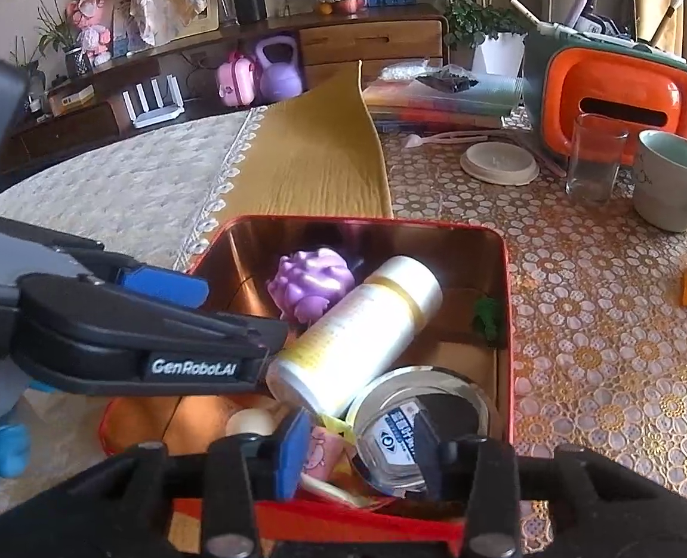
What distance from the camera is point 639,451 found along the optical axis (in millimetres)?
200

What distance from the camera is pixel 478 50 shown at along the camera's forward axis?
1399 millimetres

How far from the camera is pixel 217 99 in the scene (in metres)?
1.779

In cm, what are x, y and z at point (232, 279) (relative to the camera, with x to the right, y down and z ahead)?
(-7.8, -0.1, 30.6)

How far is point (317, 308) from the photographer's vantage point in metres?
0.254

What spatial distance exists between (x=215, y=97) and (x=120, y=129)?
44.8cm

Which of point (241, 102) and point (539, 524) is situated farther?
point (241, 102)

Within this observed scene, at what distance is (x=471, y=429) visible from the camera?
17.7 cm

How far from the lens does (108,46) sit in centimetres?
169.6

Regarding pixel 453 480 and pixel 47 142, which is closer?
pixel 453 480

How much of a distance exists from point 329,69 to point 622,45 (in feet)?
4.395

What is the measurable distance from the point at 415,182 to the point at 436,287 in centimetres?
21.2

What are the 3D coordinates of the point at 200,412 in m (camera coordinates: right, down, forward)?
(-0.084, 0.076, 0.242)

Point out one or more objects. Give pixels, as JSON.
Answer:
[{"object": "round glass-lidded case", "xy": [421, 415]}]

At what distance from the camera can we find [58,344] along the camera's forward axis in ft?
0.325

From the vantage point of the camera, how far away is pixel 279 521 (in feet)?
0.511

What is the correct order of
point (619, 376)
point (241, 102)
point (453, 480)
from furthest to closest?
point (241, 102) > point (619, 376) > point (453, 480)

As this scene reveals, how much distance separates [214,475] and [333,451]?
0.124 m
